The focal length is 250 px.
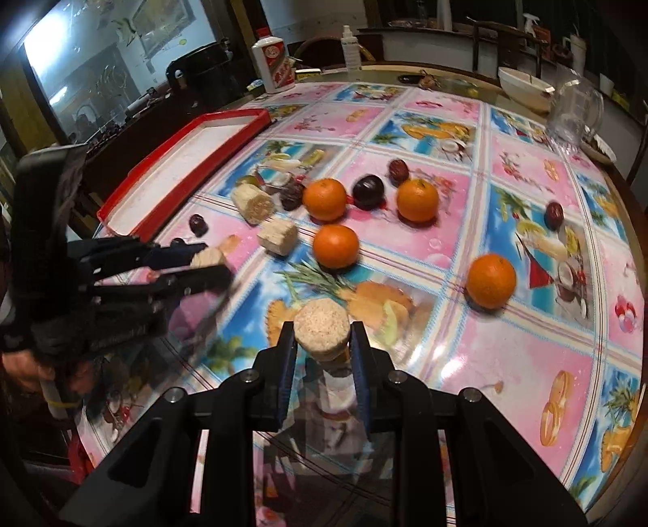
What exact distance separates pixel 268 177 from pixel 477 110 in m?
0.377

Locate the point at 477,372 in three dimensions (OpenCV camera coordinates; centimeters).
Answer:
(9.5, 6.4, 12.0)

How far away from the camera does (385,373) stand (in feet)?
0.249

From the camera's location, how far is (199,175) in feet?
0.918

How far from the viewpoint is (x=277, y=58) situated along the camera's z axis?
0.421 meters

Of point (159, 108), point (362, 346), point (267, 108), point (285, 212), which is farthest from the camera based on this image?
point (159, 108)

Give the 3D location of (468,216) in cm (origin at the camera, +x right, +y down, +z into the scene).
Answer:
(12.7, -4.4, 18.5)

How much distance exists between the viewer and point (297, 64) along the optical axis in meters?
0.595

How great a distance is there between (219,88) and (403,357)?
785 millimetres

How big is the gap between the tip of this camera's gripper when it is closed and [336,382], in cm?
3.4

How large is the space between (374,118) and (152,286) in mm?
347

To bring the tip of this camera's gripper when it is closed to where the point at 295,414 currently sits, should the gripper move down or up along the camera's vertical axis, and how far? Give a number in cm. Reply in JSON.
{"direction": "down", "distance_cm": 5.2}

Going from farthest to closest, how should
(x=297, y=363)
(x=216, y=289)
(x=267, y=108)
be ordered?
1. (x=267, y=108)
2. (x=216, y=289)
3. (x=297, y=363)

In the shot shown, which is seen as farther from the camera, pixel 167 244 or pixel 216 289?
pixel 167 244

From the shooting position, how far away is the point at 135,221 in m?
0.289

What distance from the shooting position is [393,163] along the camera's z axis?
0.215 m

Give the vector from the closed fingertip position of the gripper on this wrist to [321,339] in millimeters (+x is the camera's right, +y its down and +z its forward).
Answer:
(-1, -6, -28)

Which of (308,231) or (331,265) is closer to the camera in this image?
(331,265)

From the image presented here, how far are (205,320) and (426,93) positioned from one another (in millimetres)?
510

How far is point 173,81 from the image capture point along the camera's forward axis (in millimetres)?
450

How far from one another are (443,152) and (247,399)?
0.297 metres

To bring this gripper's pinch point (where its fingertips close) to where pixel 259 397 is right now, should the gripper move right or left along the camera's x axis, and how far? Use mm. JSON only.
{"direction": "left", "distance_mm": 20}

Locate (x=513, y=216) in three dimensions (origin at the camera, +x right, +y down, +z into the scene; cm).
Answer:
(17.7, -4.7, 17.6)

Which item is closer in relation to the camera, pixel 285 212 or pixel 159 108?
pixel 285 212

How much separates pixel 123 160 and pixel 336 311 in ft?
4.856

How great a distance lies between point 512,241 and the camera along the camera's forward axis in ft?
0.535

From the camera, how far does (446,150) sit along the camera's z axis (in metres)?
0.244
